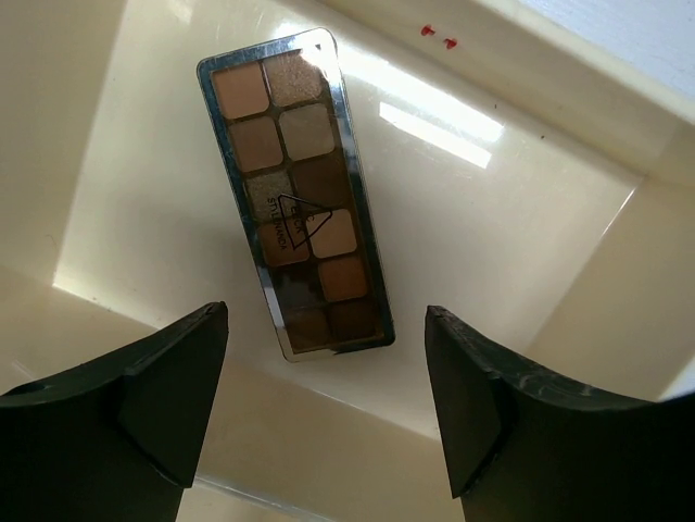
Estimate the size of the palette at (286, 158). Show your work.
Physical span ≈ 12.8 cm
Endpoints: (263, 43), (327, 353)
Apparent span = sqrt((327 - 263)^2 + (353 - 43)^2) = 317 px
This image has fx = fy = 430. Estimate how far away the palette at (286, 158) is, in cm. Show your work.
Depth = focal length * physical span / apparent span = 430 * 12.8 / 317 = 17.4 cm
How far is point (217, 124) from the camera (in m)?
0.162
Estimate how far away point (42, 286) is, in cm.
18.8
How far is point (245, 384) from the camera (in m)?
0.197
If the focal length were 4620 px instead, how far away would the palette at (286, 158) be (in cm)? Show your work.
Depth = focal length * physical span / apparent span = 4620 * 12.8 / 317 = 186.5 cm
